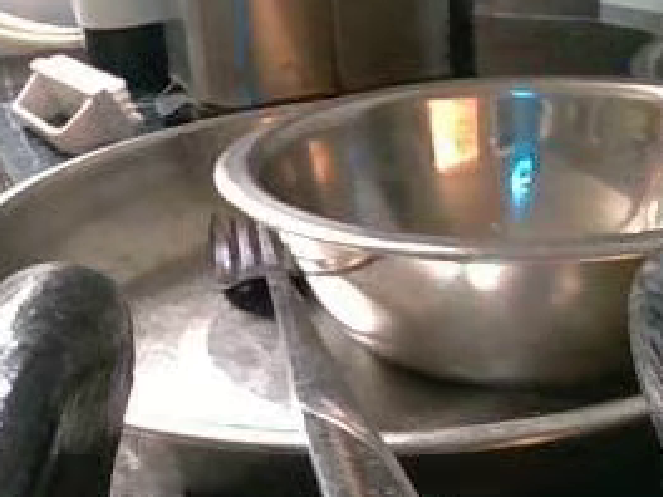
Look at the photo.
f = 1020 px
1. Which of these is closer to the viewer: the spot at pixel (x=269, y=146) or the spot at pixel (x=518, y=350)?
The spot at pixel (x=518, y=350)
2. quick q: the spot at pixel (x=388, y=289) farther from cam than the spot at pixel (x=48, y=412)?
Yep
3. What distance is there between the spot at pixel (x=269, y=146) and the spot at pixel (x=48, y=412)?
17.5 cm
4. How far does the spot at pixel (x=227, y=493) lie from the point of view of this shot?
16.0 cm
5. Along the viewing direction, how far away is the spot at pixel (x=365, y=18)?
40.1 cm
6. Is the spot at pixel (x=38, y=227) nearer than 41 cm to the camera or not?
Yep
